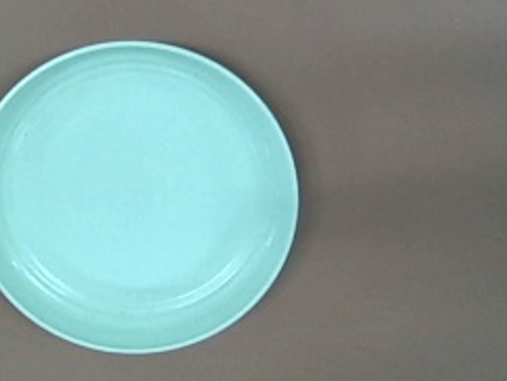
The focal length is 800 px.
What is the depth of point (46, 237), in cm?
50.6
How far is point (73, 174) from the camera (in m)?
0.496
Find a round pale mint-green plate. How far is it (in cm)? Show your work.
Position in the image: (133, 189)
Edge pixels: (132, 42), (132, 353)
Span in the image = 353 - 42 = 311 px
True span ≈ 19.7 cm
Distance from the camera = focal length · true span / span in the image = 800 · 19.7 / 311 = 50.7 cm
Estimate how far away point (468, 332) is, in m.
0.531
